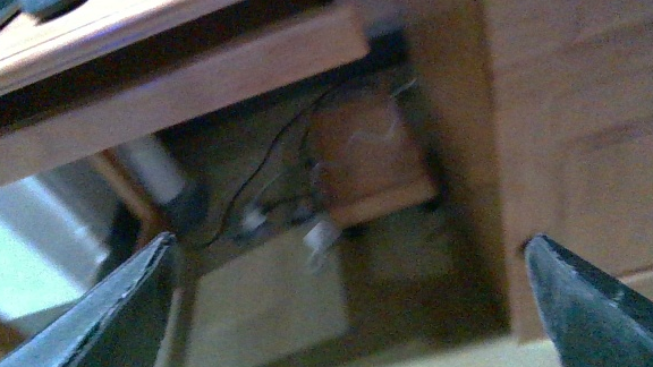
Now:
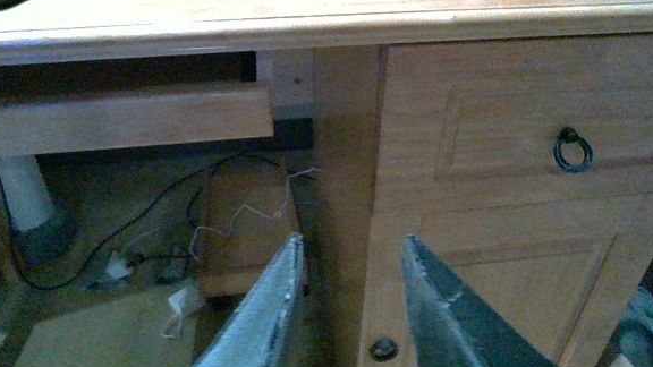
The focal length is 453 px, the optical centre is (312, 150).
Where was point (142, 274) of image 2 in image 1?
[276, 219]
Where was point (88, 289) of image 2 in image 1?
[234, 241]
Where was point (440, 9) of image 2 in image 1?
out of view
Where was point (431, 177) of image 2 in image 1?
[557, 53]
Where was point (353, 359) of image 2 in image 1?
[499, 258]
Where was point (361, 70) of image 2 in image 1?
out of view
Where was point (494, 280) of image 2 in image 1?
out of view
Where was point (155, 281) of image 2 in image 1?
[290, 223]
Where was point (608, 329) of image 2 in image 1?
out of view
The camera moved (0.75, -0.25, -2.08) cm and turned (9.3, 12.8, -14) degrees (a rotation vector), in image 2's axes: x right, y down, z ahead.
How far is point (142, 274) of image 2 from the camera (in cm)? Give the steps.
Same point in image 1: (276, 219)
Lens distortion: small
Without the rotation = (276, 219) rotated by (-9.3, -12.8, 14) degrees = (141, 277)
Parallax in y = 277 - 274 = 3 px, too small to triangulate
Depth by eye ~ 115.6 cm
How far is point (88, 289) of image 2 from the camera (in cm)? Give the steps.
Same point in image 1: (234, 241)
Lens distortion: small
Without the rotation = (234, 241) rotated by (-9.3, -12.8, 14) degrees = (86, 292)
Parallax in y = 292 - 289 = 3 px, too small to triangulate
Depth by eye ~ 111.7 cm
